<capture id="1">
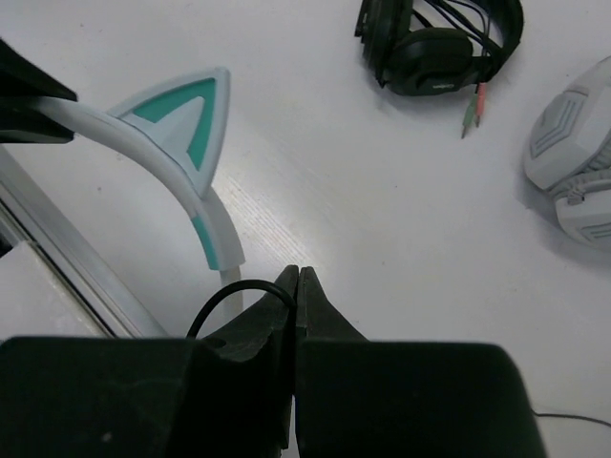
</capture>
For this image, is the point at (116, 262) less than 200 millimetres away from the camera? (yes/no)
No.
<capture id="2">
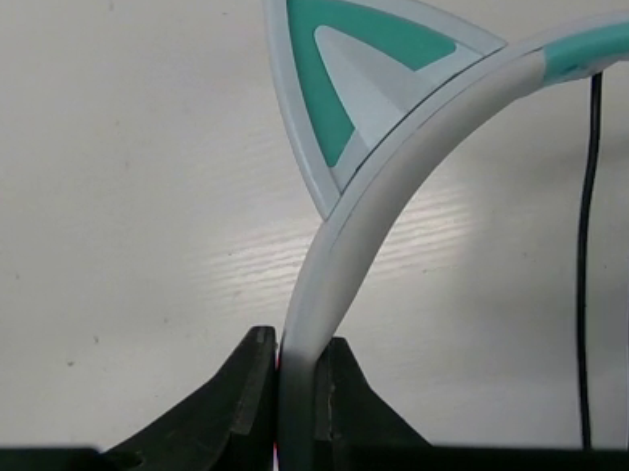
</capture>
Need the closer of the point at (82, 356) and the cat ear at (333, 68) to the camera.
In this photo, of the point at (82, 356) and the cat ear at (333, 68), the one closer to the camera is the cat ear at (333, 68).
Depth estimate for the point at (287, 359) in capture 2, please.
In camera coordinates, the point at (287, 359) in capture 2 has a depth of 123 millimetres.
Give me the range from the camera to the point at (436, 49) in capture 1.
The point at (436, 49) in capture 1 has a depth from the camera of 354 millimetres.
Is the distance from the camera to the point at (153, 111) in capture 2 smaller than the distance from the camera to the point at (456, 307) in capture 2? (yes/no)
No.
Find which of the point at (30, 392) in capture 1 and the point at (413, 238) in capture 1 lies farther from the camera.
Seen from the camera, of the point at (30, 392) in capture 1 and the point at (413, 238) in capture 1 the further one is the point at (413, 238) in capture 1.
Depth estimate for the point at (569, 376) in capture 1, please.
The point at (569, 376) in capture 1 appears at a camera distance of 340 millimetres.
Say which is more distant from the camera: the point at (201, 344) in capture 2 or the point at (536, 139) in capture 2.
Between the point at (201, 344) in capture 2 and the point at (536, 139) in capture 2, the one lying at greater depth is the point at (201, 344) in capture 2.
